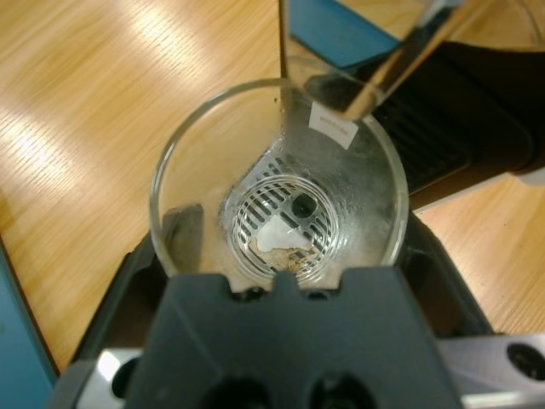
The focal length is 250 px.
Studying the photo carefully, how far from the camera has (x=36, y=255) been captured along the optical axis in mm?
176

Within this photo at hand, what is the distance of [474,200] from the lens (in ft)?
0.59

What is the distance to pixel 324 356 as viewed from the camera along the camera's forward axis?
1.65 inches

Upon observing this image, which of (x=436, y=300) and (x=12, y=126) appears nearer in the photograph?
(x=436, y=300)

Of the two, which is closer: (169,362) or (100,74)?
(169,362)

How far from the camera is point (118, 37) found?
0.21 metres

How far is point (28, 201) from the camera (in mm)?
183

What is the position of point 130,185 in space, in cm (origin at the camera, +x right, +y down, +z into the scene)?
(-10.8, -2.6, 18.4)

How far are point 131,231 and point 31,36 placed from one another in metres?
0.21

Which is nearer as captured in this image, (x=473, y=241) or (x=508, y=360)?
(x=508, y=360)

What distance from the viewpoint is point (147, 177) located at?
0.19 meters

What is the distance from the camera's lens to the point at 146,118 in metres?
0.19

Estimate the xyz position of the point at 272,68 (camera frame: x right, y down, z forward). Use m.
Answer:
(-0.005, -0.122, 0.202)

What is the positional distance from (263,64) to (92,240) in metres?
0.18

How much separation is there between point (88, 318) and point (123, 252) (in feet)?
0.16

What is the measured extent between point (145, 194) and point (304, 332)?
0.18m

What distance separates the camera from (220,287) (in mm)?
54

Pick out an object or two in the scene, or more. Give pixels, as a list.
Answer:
- glass (278, 184)
